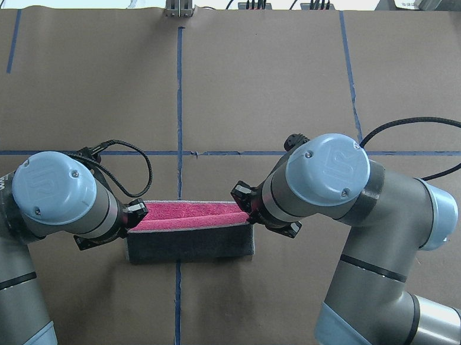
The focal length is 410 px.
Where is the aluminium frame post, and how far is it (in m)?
(178, 3), 0.992 m
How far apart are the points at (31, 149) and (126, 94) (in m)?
0.244
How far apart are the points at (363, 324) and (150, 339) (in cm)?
42.1
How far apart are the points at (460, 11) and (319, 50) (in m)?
0.394
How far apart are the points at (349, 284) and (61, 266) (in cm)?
55.0
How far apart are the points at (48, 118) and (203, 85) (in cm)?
35.9
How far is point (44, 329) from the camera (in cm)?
46.3
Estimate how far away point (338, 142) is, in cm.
43.5
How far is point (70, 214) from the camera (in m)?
0.437
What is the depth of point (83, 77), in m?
0.971
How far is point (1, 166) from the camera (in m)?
0.881
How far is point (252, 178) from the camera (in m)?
0.879
